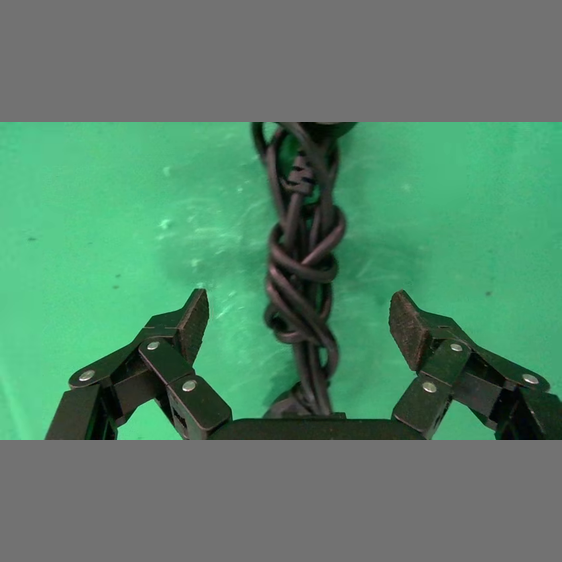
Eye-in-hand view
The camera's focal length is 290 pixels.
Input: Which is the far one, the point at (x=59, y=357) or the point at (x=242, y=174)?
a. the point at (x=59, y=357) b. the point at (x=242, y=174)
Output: a
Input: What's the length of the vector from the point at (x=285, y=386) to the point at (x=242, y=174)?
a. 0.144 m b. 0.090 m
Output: a
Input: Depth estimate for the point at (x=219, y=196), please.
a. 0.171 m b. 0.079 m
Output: a
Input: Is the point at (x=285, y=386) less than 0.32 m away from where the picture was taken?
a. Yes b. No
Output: a
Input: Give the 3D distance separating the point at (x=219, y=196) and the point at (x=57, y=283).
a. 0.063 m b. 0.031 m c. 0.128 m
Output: c
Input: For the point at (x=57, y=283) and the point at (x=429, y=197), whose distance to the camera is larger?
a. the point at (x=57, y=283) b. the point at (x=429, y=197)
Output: a
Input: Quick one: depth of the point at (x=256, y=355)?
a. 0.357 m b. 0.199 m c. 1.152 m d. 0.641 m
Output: b
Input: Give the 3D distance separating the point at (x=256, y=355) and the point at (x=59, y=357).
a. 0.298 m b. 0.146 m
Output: b
